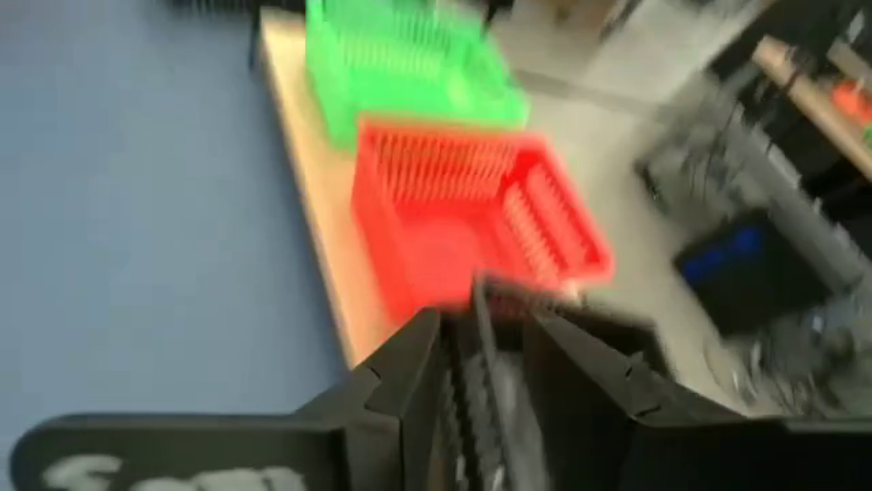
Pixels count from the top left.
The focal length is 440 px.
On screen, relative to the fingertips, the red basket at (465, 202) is higher.
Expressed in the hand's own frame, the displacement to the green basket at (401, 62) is 4.4 centimeters to the left, 6.9 centimeters up and 29.9 centimeters forward.
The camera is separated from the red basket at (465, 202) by 32.0 centimeters.
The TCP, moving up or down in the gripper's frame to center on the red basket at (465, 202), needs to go 2.8 centimeters down.
